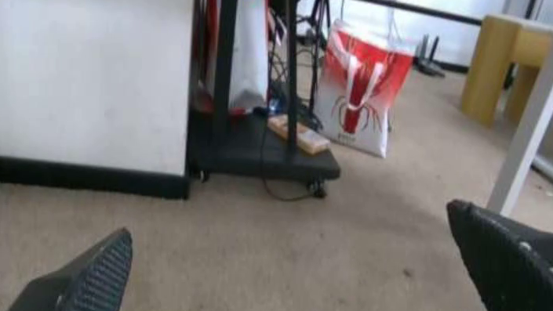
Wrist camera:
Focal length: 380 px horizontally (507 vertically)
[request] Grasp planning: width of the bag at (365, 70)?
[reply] The real-world width of the bag at (365, 70) is close to 0.25 m.
